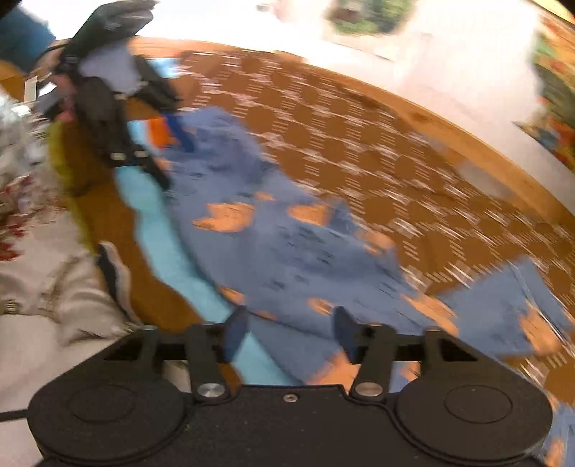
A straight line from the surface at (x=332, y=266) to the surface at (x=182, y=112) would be 32 cm long.
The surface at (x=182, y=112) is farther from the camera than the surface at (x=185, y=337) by 28 cm.
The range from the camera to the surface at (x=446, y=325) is 25 cm.
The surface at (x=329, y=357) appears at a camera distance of 19 cm.
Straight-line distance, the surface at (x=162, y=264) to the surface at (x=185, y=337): 16 cm.
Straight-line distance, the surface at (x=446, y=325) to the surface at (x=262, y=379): 21 cm.
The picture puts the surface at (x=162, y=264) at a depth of 22 cm.
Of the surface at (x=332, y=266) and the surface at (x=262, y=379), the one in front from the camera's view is the surface at (x=262, y=379).
